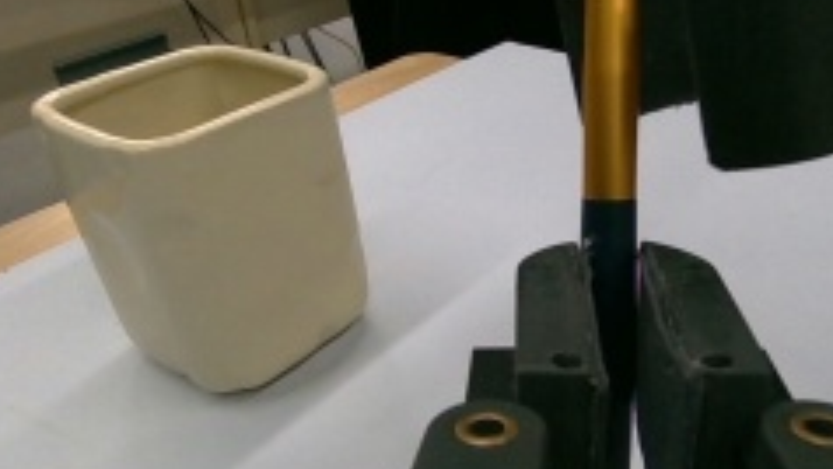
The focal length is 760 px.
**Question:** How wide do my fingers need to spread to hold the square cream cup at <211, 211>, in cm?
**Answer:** 9.8 centimeters.

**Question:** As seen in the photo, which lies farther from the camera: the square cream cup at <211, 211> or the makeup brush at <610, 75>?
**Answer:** The square cream cup.

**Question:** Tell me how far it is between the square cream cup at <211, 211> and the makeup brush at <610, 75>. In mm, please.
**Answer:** 190 millimeters.

